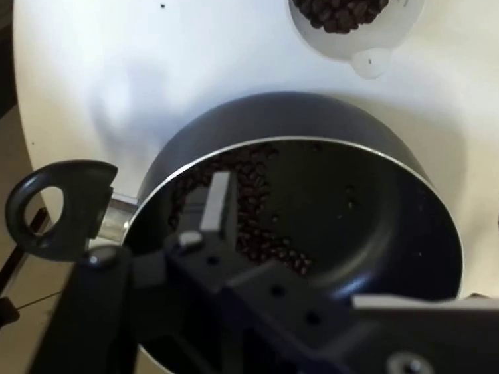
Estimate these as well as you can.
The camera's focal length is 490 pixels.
distance from camera to the handle located at (81,177)? Use mm. No need to be exact.

304

Measure the width of the handle located at (81,177) from the image. Use mm. No need to be exact.

55

